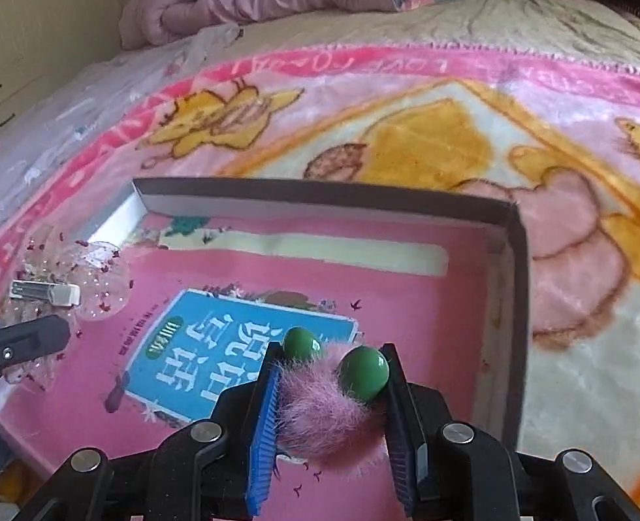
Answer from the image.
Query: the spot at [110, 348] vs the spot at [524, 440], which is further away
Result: the spot at [110, 348]
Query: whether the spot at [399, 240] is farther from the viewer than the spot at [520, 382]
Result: yep
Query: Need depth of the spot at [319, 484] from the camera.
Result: roughly 157 mm
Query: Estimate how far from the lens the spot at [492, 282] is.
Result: roughly 218 mm
